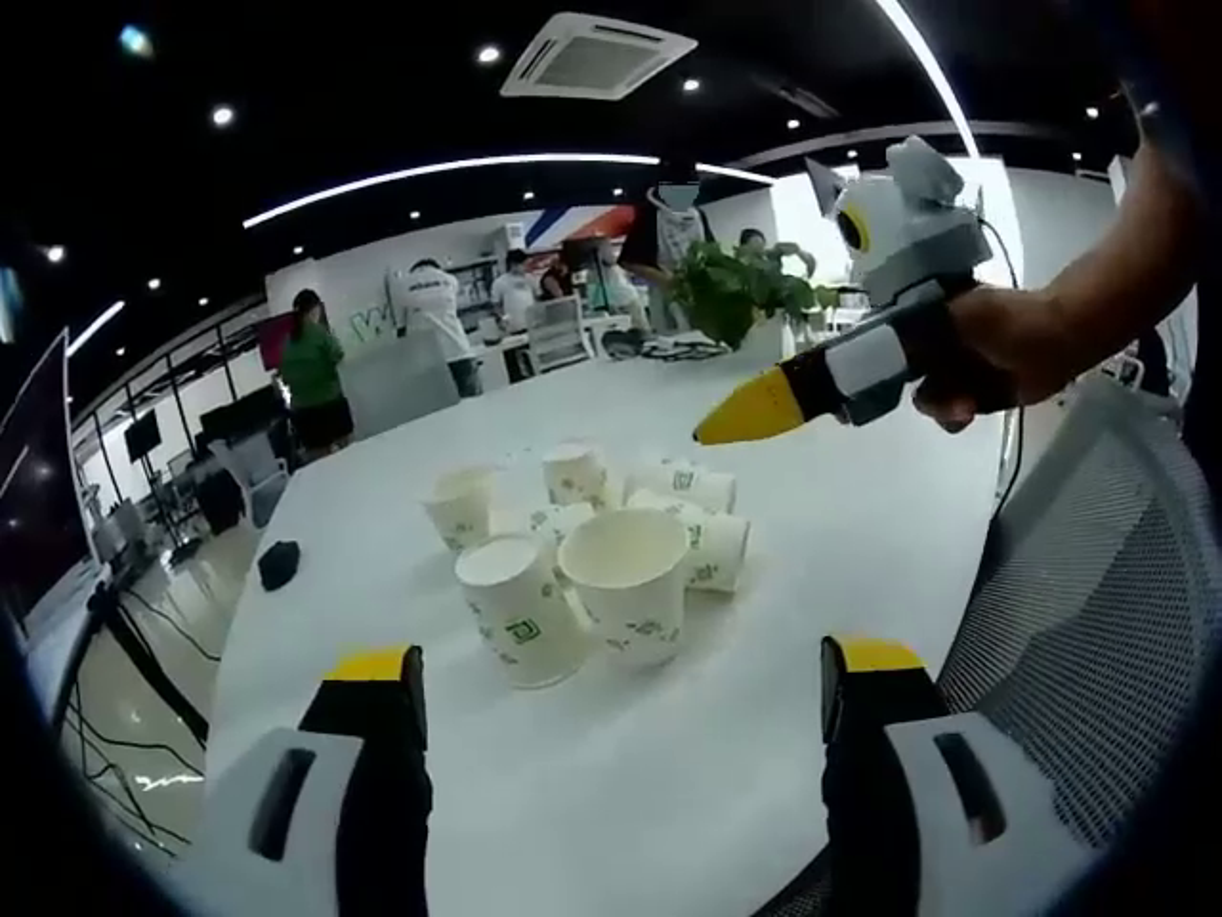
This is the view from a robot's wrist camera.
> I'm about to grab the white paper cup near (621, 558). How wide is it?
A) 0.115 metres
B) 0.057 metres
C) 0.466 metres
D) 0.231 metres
B)
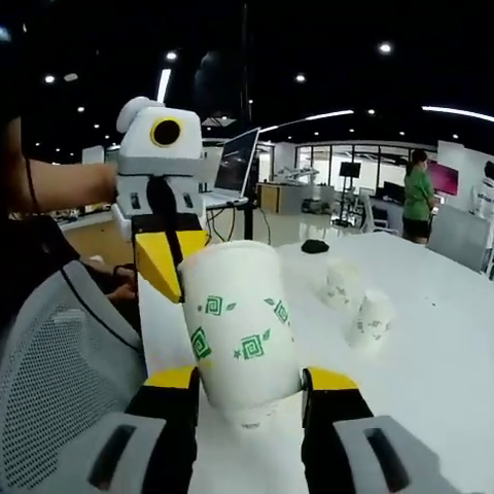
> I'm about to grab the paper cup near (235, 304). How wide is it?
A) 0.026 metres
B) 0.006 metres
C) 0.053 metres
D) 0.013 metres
C)
